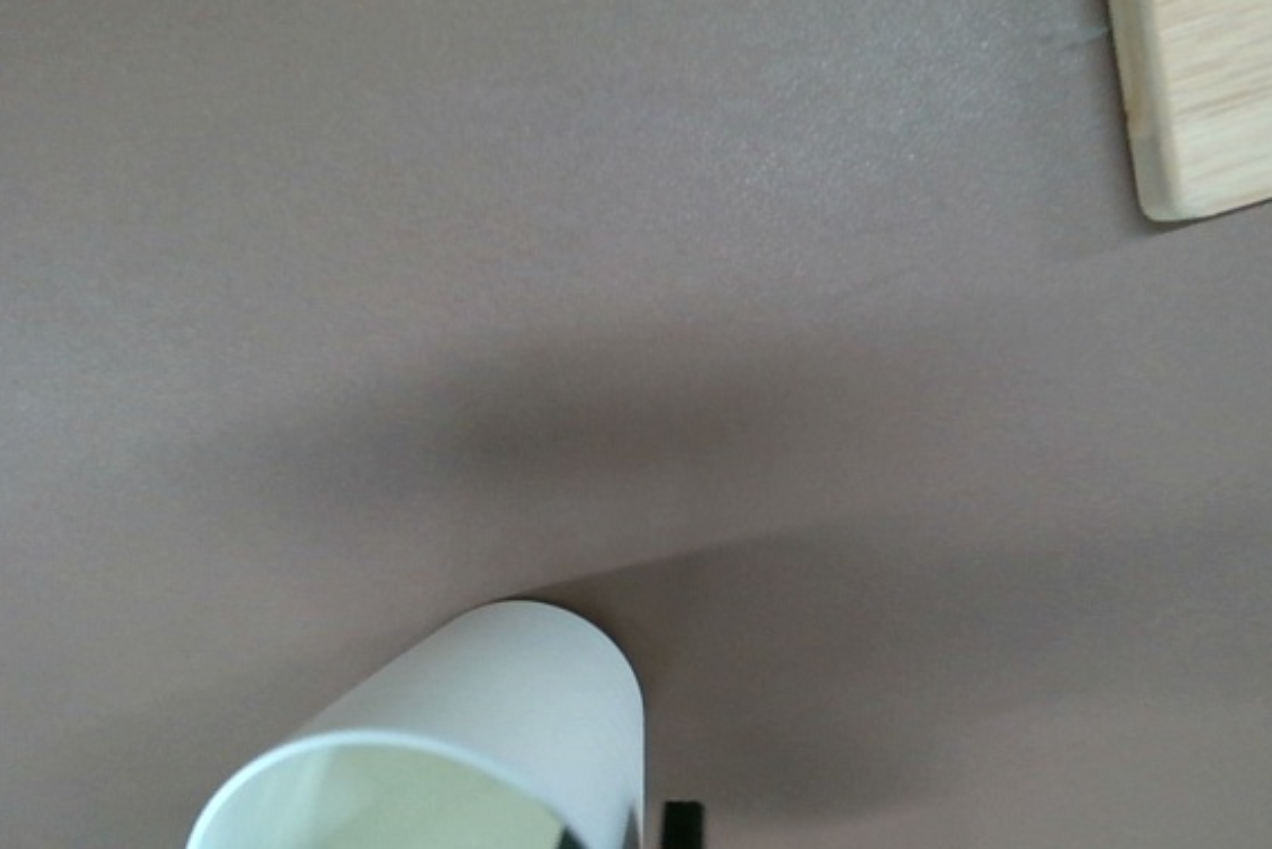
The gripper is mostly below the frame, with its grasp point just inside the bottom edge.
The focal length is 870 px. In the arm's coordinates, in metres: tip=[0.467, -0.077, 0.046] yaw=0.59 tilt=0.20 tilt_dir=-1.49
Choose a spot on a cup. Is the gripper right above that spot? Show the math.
Cup: at (415, 807)
Going straight down, the gripper lands at: (668, 709)
Error right in the picture ≈ -0.053 m
Error up in the picture ≈ -0.009 m
Picture right, in the arm's axes = (cos(yaw), sin(yaw)) = (cos(0.59), sin(0.59)) = (0.831, 0.556)
Picture up, in the arm's axes = (-sin(yaw), cos(yaw)) = (-0.556, 0.831)
Move = error right × picture right + error up × picture up = -0.053 × (0.831, 0.556) + (-0.009) × (-0.556, 0.831) = (-0.039, -0.037) m
New position = tip + move = (0.467, -0.077) + (-0.039, -0.037) = (0.428, -0.114) m
Length of the move = √((-0.039)² + (-0.037)²) = 0.054 m
Lined up (within 0.02 m)? 0.054 ≥ 0.02, so no
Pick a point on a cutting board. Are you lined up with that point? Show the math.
Cutting board: at (1261, 92)
Going straight down, the gripper lands at: (668, 709)
Error right in the picture ≈ 0.112 m
Error up in the picture ≈ 0.135 m
Picture right, in the arm's axes = (cos(yaw), sin(yaw)) = (cos(0.59), sin(0.59)) = (0.831, 0.556)
Picture up, in the arm's axes = (-sin(yaw), cos(yaw)) = (-0.556, 0.831)
Move = error right × picture right + error up × picture up = 0.112 × (0.831, 0.556) + 0.135 × (-0.556, 0.831) = (0.018, 0.174) m
New position = tip + move = (0.467, -0.077) + (0.018, 0.174) = (0.485, 0.097) m
Length of the move = √(0.018² + 0.174²) = 0.175 m
Lined up (within 0.02 m)? 0.175 ≥ 0.02, so no
